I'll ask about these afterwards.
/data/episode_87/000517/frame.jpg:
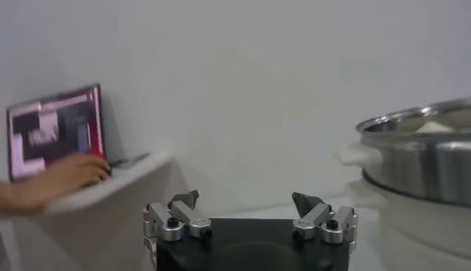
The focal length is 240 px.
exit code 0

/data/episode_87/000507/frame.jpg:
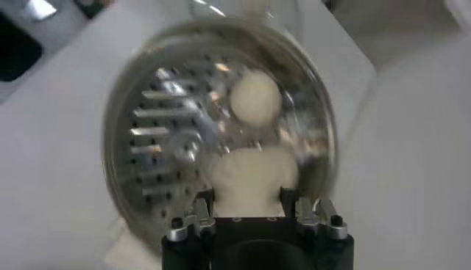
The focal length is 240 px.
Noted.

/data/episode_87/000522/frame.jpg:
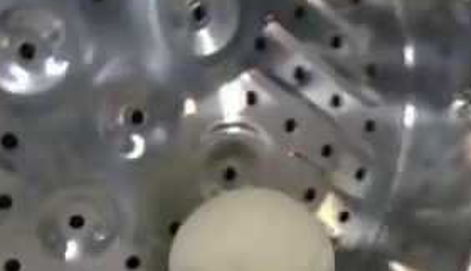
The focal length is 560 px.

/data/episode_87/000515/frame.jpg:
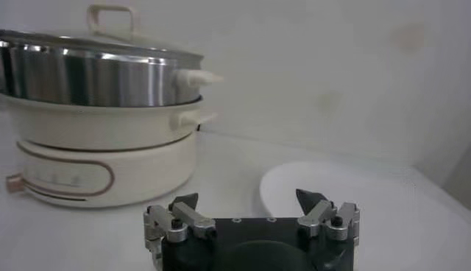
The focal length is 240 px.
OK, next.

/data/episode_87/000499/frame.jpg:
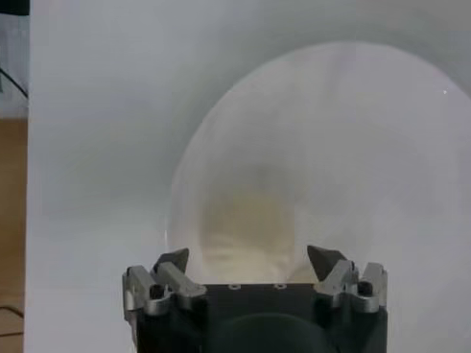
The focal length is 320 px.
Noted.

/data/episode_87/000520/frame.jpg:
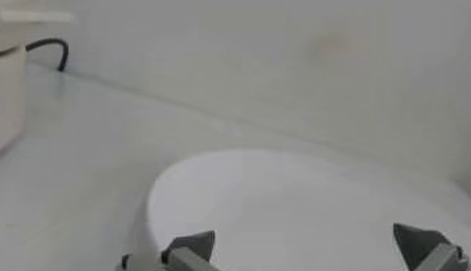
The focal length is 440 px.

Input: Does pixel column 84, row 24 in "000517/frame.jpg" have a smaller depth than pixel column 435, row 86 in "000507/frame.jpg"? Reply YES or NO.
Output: NO
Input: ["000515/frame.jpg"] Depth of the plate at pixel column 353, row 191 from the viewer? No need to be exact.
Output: 47 cm
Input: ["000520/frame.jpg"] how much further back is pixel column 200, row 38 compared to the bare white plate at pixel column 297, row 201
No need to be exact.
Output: 20 cm
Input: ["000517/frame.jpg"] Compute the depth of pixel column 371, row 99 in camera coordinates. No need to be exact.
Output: 61 cm
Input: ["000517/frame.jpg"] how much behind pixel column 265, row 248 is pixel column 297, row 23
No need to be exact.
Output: 49 cm
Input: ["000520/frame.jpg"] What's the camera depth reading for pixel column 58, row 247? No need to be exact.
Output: 30 cm
